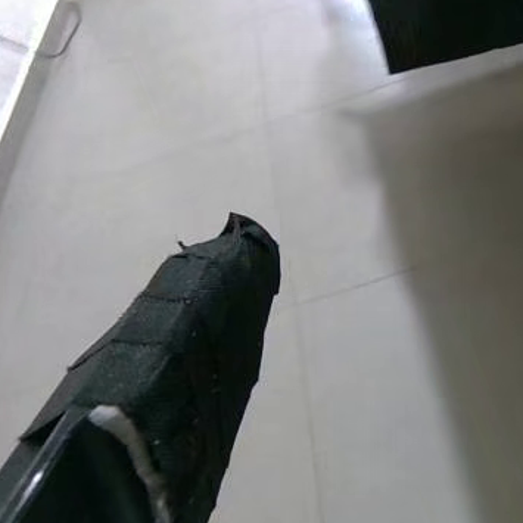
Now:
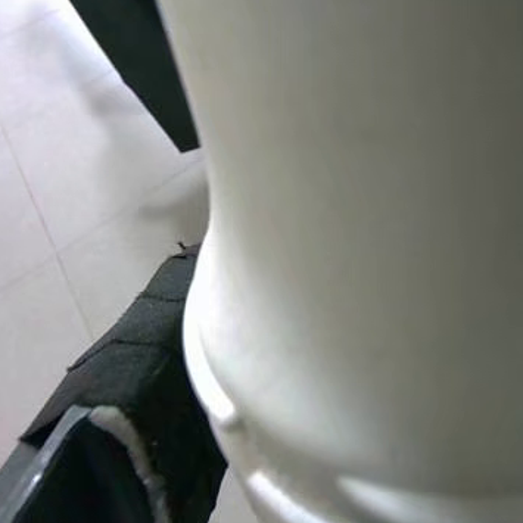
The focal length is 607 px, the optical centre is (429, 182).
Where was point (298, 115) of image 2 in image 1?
out of view
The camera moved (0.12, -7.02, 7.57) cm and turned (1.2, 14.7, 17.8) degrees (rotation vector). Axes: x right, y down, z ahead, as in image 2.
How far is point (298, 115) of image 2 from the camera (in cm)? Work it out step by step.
Same point in image 1: out of view, so can't triangulate
Estimated depth ≈ 4.9 cm
